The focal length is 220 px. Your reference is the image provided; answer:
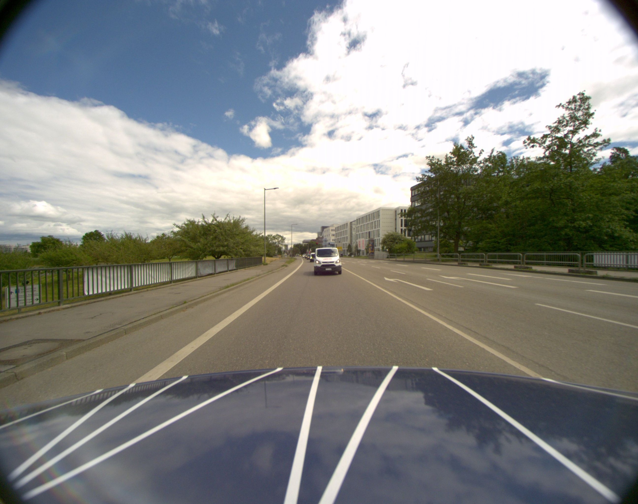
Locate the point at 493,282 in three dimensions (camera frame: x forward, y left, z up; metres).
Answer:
(10.71, -8.29, -1.35)

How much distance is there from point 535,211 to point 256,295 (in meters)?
32.0

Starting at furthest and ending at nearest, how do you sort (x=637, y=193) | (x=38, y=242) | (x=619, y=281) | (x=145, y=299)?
(x=38, y=242), (x=637, y=193), (x=619, y=281), (x=145, y=299)

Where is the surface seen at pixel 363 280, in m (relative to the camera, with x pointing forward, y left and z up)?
(12.98, -2.54, -1.51)

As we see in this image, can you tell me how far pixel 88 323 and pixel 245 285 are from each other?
21.7 ft

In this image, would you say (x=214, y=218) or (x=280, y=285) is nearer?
(x=280, y=285)

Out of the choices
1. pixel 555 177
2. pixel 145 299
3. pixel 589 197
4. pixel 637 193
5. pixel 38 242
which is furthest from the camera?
pixel 38 242

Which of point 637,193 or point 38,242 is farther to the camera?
point 38,242

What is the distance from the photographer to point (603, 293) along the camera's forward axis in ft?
25.2

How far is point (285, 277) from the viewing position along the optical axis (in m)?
16.1

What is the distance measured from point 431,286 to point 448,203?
2230cm

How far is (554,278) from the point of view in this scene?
37.0 feet

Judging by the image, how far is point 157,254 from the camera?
32.7 metres

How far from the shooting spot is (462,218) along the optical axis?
2727cm

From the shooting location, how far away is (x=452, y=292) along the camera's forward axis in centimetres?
863

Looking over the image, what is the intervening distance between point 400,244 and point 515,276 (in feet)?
109

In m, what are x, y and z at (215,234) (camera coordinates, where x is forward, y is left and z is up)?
(23.48, 10.94, 2.14)

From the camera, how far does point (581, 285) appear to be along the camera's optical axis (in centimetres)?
926

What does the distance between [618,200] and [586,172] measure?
11.6 ft

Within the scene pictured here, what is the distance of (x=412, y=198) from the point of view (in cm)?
6524

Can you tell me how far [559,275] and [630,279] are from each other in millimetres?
2359

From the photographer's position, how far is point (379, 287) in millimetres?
10325

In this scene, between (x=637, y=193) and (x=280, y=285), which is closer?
(x=280, y=285)
